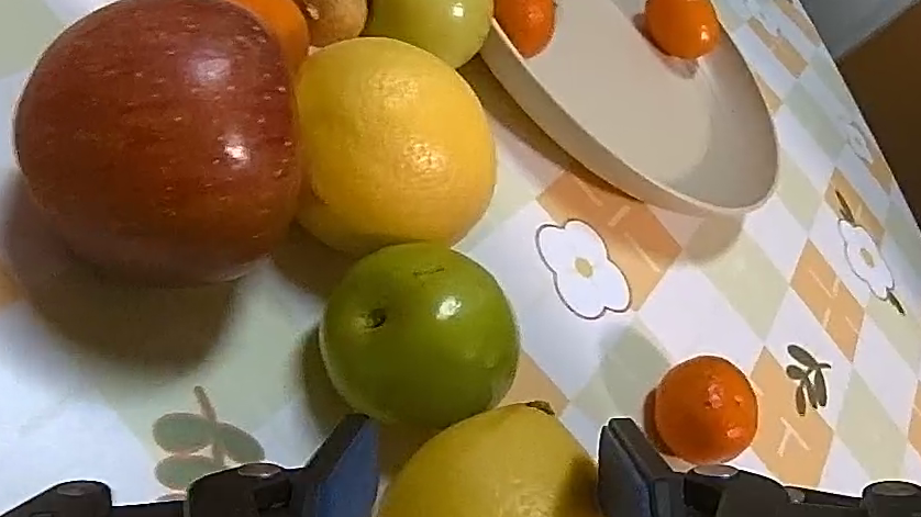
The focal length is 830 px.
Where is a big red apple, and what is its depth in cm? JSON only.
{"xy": [157, 136], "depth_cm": 13.5}
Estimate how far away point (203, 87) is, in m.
0.14
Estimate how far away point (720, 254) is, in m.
0.35
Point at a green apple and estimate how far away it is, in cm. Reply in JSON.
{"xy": [420, 333], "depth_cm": 17.3}
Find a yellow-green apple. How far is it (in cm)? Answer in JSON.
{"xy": [425, 0], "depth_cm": 24.7}
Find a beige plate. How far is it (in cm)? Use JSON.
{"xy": [657, 125], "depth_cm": 36.4}
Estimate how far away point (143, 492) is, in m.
0.15
